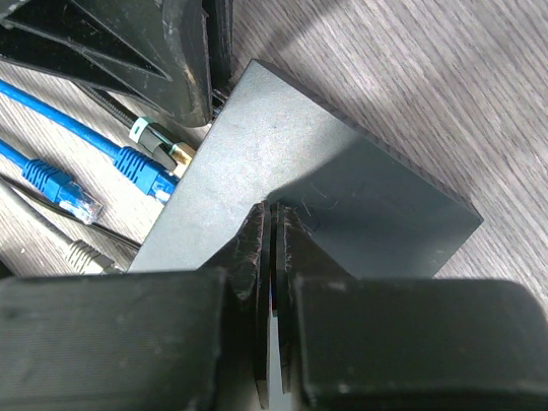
To grasp the plug at <57, 187>, the gripper must open about 1.5 cm.
Judging from the image, the plug at <57, 187> is about 4.4 cm long.
